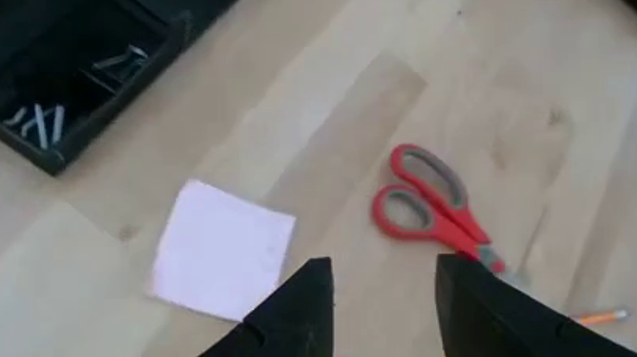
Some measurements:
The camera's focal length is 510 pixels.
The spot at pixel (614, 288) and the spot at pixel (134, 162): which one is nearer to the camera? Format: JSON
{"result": "spot at pixel (134, 162)"}
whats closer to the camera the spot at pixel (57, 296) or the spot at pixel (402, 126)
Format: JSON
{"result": "spot at pixel (57, 296)"}
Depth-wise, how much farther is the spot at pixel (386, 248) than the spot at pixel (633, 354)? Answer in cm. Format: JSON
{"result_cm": 29.3}
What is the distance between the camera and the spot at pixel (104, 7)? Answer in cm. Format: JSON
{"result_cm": 31.8}
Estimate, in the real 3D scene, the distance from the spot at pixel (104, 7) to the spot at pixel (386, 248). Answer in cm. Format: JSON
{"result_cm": 24.1}
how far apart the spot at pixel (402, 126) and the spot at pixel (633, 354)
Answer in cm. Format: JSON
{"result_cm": 34.2}
